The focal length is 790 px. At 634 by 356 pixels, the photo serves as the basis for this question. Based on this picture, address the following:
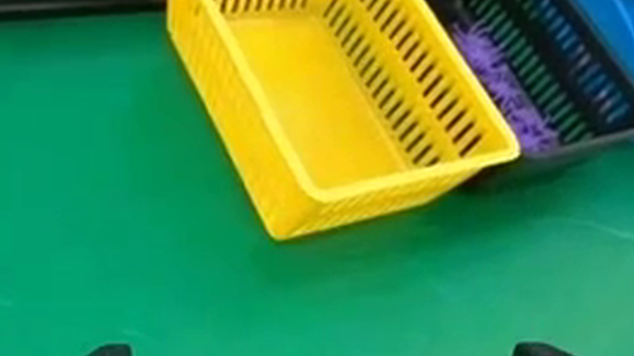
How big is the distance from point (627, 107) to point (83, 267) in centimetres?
28.0

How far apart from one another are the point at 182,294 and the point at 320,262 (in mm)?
66

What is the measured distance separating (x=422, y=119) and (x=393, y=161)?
2.4 cm

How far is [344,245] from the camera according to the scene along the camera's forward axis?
13.66 inches

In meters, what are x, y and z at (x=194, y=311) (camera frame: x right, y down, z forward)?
(-0.047, 0.051, 0.297)

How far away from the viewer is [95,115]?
0.331 m

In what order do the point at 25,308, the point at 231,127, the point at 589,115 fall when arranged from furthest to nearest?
1. the point at 589,115
2. the point at 231,127
3. the point at 25,308

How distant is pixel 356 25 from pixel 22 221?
0.624ft

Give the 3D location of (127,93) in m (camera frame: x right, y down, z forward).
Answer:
(-0.084, -0.037, 0.345)

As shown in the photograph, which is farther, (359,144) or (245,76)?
(359,144)

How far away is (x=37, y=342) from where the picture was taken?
26.3cm

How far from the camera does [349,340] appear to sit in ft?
1.047

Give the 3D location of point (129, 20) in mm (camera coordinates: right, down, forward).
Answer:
(-89, -74, 371)

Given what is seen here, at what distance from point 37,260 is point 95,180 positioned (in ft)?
0.148

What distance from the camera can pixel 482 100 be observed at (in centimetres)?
34.5

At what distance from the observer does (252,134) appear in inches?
12.34

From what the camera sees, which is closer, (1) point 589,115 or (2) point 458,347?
(2) point 458,347

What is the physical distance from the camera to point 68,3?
0.349 metres

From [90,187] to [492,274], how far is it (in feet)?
0.621

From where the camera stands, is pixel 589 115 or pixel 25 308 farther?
pixel 589 115

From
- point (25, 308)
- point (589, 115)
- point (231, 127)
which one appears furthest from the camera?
point (589, 115)

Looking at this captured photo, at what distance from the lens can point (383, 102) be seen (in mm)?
386

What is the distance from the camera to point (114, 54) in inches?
13.97
